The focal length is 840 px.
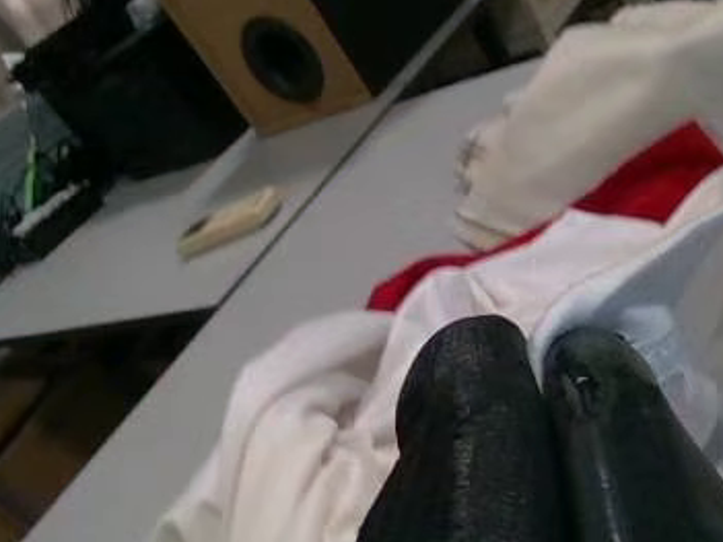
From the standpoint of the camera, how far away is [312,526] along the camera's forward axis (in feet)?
0.66

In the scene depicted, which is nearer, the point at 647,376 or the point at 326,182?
the point at 647,376

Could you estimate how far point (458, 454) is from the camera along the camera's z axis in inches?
2.60

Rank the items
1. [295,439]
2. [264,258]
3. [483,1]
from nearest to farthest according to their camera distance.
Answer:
[295,439] < [264,258] < [483,1]

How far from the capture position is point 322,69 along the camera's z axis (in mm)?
914

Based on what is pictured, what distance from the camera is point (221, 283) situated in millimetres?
740

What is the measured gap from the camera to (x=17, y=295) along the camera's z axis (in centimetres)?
106.6

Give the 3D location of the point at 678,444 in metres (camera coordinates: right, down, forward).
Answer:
(0.027, 0.015, 0.068)

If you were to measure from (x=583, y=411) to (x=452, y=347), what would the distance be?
1.7 centimetres

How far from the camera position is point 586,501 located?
0.06 meters

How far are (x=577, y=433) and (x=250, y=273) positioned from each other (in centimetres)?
66.1

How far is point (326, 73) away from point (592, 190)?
1.839 ft

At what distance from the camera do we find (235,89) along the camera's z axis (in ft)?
3.29

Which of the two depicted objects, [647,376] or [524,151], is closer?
[647,376]

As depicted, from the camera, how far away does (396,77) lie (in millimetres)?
920

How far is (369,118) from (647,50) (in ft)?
1.61

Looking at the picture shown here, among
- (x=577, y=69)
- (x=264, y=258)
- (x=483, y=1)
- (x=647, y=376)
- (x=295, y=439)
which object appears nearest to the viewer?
(x=647, y=376)

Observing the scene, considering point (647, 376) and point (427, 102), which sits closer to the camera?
point (647, 376)

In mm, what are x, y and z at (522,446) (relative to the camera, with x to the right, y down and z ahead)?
(13, 15, 68)

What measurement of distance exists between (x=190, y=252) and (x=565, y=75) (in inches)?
19.70

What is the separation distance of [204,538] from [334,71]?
71.4cm

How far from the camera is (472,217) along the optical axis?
1.461 feet

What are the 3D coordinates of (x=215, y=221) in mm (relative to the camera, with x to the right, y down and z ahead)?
(-140, -46, 827)
